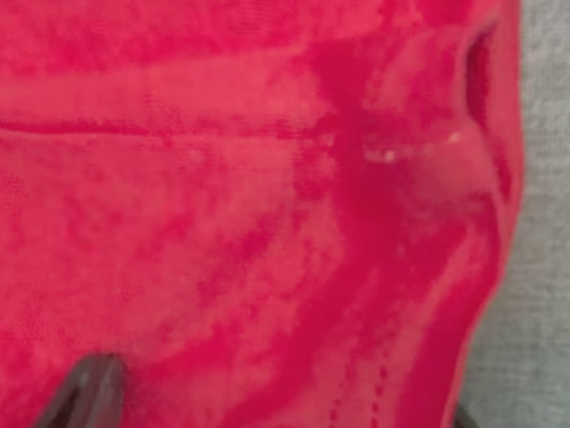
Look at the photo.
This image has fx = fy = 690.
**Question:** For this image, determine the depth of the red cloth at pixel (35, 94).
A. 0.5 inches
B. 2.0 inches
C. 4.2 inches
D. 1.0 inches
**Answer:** C. 4.2 inches

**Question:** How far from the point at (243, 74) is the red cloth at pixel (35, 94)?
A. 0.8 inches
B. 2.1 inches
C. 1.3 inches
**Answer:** C. 1.3 inches

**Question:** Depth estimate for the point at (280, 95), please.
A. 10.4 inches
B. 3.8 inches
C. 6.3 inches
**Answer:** B. 3.8 inches

